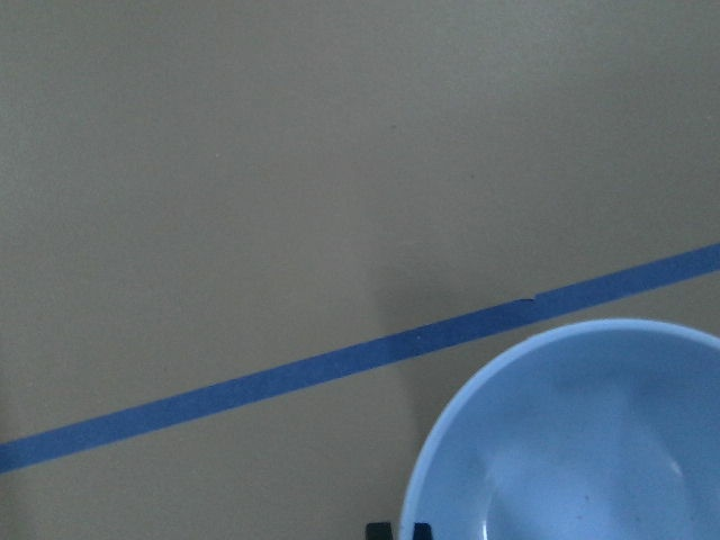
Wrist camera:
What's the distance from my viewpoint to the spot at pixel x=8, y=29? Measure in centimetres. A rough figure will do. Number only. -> 20
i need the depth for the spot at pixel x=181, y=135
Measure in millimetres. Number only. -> 199
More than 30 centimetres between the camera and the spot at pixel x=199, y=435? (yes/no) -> no
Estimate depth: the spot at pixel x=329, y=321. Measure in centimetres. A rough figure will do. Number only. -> 19
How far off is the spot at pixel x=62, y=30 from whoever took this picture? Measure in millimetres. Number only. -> 203
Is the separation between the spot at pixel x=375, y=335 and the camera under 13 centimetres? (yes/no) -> no
